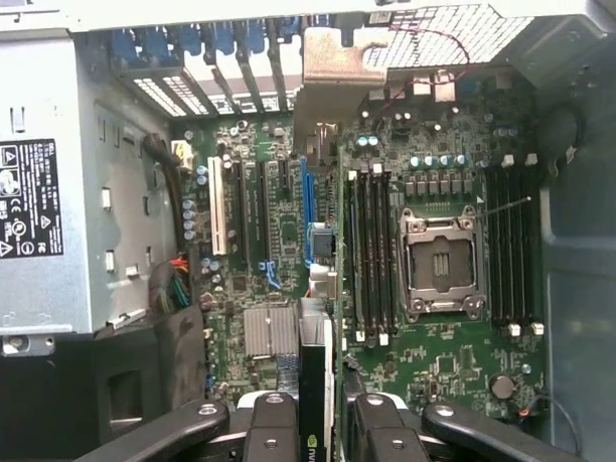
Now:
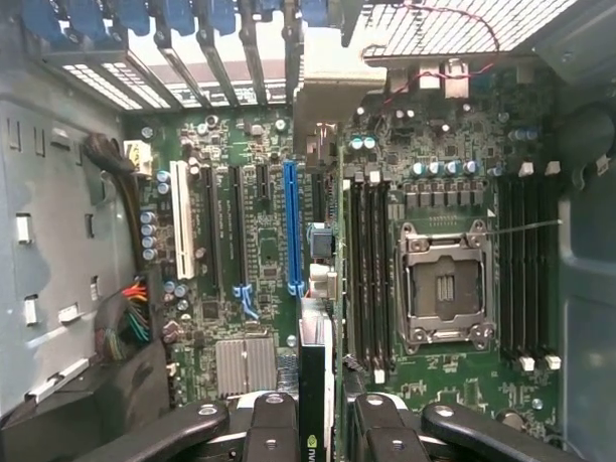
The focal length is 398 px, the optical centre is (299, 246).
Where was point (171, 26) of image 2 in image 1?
[217, 48]
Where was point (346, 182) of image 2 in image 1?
[353, 173]
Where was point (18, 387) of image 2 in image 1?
[101, 315]
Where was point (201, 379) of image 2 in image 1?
[231, 343]
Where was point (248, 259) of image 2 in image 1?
[271, 239]
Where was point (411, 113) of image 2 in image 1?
[407, 115]
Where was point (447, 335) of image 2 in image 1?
[443, 305]
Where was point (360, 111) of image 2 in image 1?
[365, 114]
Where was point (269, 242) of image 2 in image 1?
[289, 225]
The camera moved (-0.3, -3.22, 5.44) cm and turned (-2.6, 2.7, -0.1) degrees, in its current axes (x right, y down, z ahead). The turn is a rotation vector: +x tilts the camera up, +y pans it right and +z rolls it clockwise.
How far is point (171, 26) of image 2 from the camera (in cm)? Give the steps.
Same point in image 1: (217, 48)
Lens distortion: small
Corrected for the turn = (217, 48) rotated by (2.6, -2.7, 0.1) degrees = (195, 22)
Shift in x = 195 − 171 = 24 px
Pixels from centre = 195 − 299 = -104 px
Depth = (focal length × move right − pixels from centre × move ahead) ÷ shift = (398 × (-0.3) − (-104) × 5.44) ÷ 24 = (-119.4 − (-565.76)) ÷ 24 = 446.36 ÷ 24 = 18.6 cm
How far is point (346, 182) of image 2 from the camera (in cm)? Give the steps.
Same point in image 1: (353, 173)
Lens distortion: small
Corrected for the turn = (353, 173) rotated by (2.6, -2.7, 0.1) degrees = (335, 155)
Shift in y = 155 − 182 = -27 px
Pixels from centre = 155 − 246 = -91 px
Depth = (focal length × move down − pixels from centre × move ahead) ÷ shift = (398 × (-3.22) − (-91) × 5.44) ÷ (-27) = (-1281.56 − (-495.04)) ÷ (-27) = -786.52 ÷ (-27) = 29.1 cm
